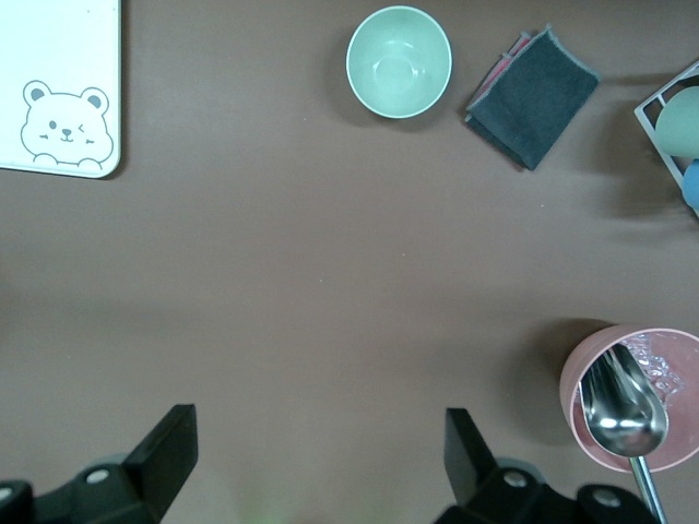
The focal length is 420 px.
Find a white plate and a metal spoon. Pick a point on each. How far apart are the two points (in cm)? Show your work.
White plate: at (61, 46), depth ≈ 51.4 cm
Metal spoon: at (627, 420), depth ≈ 53.5 cm
Gap across the image ≈ 85.0 cm
Depth gap = 53.5 − 51.4 = 2.1 cm
Total distance = √(gap across the image² + depth gap²) = √(85.0² + 2.1²) = 85.0 cm
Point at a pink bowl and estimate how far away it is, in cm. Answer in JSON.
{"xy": [678, 346], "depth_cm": 54.1}
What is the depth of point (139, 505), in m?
0.091
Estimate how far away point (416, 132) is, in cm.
53.7
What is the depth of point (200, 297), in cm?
57.5
